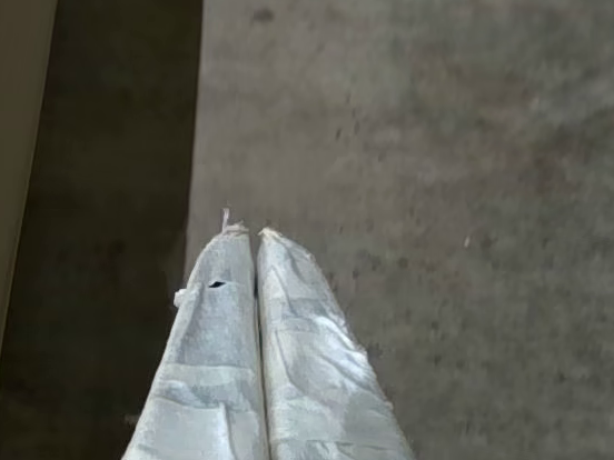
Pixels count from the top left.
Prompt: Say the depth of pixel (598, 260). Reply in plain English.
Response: It's about 30.7 inches away.

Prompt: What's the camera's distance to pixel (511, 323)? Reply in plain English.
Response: Close to 29.1 inches.

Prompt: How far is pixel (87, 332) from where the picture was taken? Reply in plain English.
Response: It's roughly 26.1 inches from the lens.

